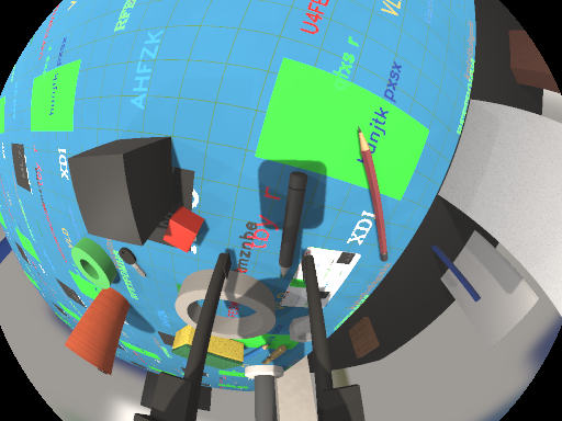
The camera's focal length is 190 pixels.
The distance from the camera to the pencil @ (374,193) comes out to 12.2 cm.
In camera coordinates, the spot at pixel (416,99) has a depth of 9.4 cm.
Relative to the camera, the cube @ (182,228) sits at a depth of 10.9 cm.
In camera coordinates, the block @ (124,188) has a depth of 6.4 cm.
